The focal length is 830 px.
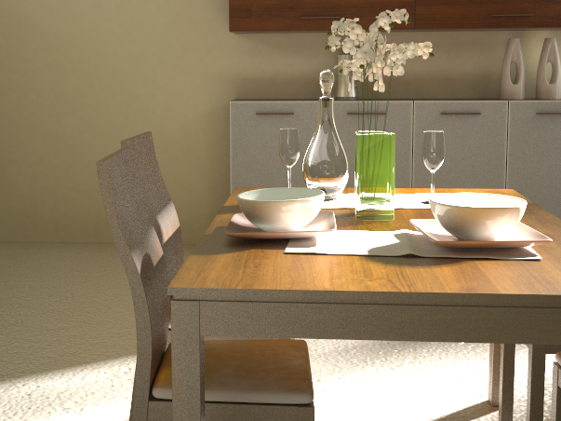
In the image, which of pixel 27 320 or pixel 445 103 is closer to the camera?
pixel 27 320

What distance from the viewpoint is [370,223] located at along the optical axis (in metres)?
2.36

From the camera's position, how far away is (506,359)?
2876 mm

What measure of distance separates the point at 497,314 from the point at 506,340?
56mm

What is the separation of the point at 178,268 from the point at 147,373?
0.79 meters

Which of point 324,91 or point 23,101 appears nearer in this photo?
point 324,91

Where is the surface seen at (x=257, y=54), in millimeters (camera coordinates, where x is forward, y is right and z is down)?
(5512, -157, -1050)

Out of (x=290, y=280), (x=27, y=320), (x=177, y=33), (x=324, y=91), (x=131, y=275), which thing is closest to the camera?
(x=290, y=280)

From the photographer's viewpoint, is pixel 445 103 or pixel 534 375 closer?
pixel 534 375

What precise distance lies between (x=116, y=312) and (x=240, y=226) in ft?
7.05

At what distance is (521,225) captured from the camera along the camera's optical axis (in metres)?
2.15

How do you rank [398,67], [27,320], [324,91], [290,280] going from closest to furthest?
[290,280] < [398,67] < [324,91] < [27,320]

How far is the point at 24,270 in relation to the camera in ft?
16.5

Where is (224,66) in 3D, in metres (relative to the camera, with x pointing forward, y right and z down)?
(5.54, -0.38, -0.97)

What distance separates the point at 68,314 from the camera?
4148 millimetres

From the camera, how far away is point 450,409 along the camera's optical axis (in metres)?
3.06

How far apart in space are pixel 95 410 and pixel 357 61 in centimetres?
162

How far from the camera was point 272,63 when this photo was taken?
217 inches

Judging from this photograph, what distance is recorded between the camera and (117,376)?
333 centimetres

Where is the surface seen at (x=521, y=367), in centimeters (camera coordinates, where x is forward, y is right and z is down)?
(349, 99, 64)

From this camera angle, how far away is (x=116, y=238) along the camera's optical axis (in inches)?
75.6

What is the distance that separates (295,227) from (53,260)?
3.51 m

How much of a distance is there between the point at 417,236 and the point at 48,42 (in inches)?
161
